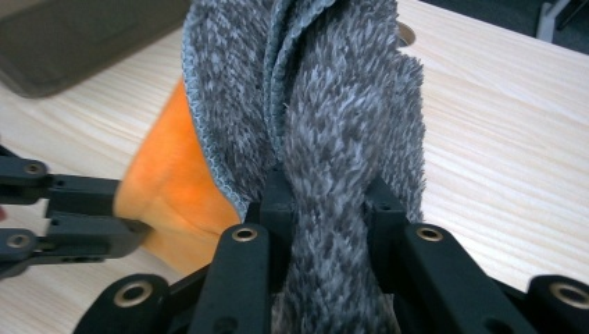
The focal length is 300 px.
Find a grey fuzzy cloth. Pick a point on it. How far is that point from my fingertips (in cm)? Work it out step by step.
Where the fingertips would meet: at (317, 184), depth ≈ 11.2 cm
Grey fuzzy cloth: at (303, 82), depth ≈ 8.6 cm
Forward = object depth − fingertip depth = 8.6 − 11.2 = -2.6 cm
Right of the fingertips ≈ -0.6 cm
Down from the fingertips ≈ -3.0 cm
Distance = √(forward² + right² + down²) = √((-2.6)² + (-0.6)² + (-3.0)²) = 4.0 cm
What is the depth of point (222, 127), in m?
0.10
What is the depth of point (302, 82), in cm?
8.6
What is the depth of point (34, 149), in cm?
22.1
